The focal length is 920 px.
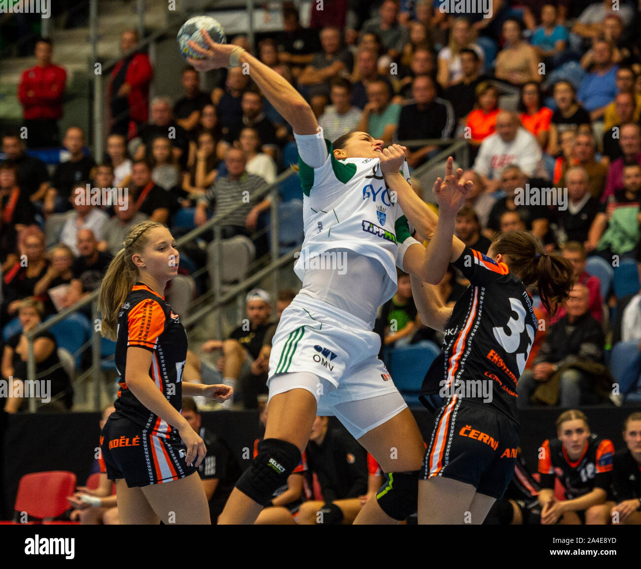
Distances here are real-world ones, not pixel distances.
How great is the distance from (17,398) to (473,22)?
733cm

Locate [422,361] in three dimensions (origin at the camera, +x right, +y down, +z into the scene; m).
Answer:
(0.93, 0.69, 8.34)

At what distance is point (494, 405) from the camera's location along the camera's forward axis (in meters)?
4.29

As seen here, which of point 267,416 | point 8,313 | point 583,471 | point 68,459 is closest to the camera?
point 267,416

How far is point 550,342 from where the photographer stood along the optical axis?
321 inches

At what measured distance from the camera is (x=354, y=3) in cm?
1334

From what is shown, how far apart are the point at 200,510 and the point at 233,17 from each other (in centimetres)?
1113

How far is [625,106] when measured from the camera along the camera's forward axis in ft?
31.4

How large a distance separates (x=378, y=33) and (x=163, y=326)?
8.86 m

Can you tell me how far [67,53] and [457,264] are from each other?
11772mm

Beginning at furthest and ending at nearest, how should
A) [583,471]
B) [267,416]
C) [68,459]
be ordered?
[68,459], [583,471], [267,416]

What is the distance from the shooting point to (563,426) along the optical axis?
7.01m

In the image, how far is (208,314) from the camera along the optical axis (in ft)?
32.4

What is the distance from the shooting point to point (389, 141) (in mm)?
10359

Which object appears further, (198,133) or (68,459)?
(198,133)

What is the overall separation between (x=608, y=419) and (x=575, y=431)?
67 centimetres

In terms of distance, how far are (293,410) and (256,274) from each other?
5191 mm

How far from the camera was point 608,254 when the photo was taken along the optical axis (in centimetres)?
885

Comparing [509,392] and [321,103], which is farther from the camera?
[321,103]

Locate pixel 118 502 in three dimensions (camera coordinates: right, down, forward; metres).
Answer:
(-0.99, 1.07, 4.52)

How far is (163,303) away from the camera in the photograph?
4.50 m

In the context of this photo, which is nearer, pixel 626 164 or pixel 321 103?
pixel 626 164

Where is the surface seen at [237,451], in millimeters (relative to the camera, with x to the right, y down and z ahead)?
(-746, 1503, 8258)
